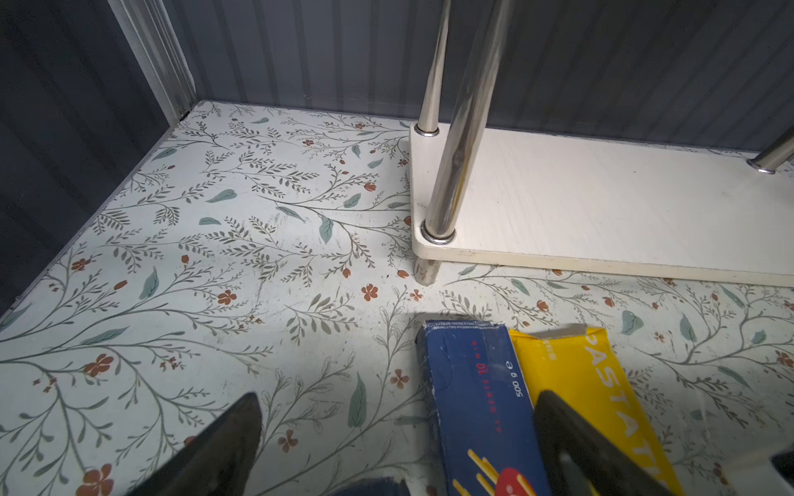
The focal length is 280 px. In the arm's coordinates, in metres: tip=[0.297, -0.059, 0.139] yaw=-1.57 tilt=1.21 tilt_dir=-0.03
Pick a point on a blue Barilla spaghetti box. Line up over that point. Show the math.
Blue Barilla spaghetti box: pixel (481, 407)
Where the gripper would land: (378, 465)
Offset right in the picture ≈ 0.064 m
Offset up in the picture ≈ 0.025 m
Picture right, in the arm's axes = (cos(yaw), sin(yaw)) = (cos(-1.57), sin(-1.57)) = (0.001, -1.000)
Picture up, in the arm's axes = (-sin(yaw), cos(yaw)) = (1.000, 0.001)
Move = offset right × picture right + offset up × picture up = 0.064 × (0.001, -1.000) + 0.025 × (1.000, 0.001) = (0.025, -0.064) m
Target = tip + move = (0.297, -0.059) + (0.025, -0.064) = (0.322, -0.123) m
Length of the move = √(0.025² + (-0.064)²) = 0.069 m
Already lined up (within 0.02 m)? 0.069 ≥ 0.02, so no
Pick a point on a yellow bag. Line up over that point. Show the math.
Yellow bag: pixel (572, 366)
Where the gripper would land: (378, 465)
Offset right in the picture ≈ 0.150 m
Offset up in the picture ≈ 0.057 m
Picture right, in the arm's axes = (cos(yaw), sin(yaw)) = (cos(-1.57), sin(-1.57)) = (0.001, -1.000)
Picture up, in the arm's axes = (-sin(yaw), cos(yaw)) = (1.000, 0.001)
Move = offset right × picture right + offset up × picture up = 0.150 × (0.001, -1.000) + 0.057 × (1.000, 0.001) = (0.057, -0.150) m
Target = tip + move = (0.297, -0.059) + (0.057, -0.150) = (0.354, -0.209) m
Length of the move = √(0.057² + (-0.150)²) = 0.160 m
Already lined up (within 0.02 m)? 0.160 ≥ 0.02, so no
